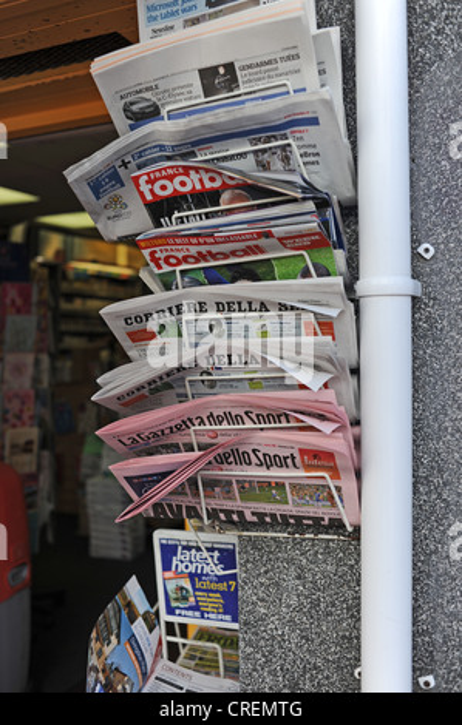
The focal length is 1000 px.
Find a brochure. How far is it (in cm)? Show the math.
Pixel: (138, 653)
Opposite edges: (96, 622), (227, 691)
Size in pixels = √((227 - 96)² + (691 - 622)²) = 148 px
True size ≈ 19.0 cm
Depth = focal length × true size / size in pixels = 1000 × 19.0 / 148 = 128.4 cm
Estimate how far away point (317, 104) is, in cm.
102.4
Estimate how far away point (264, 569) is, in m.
1.189
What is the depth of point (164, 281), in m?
1.161
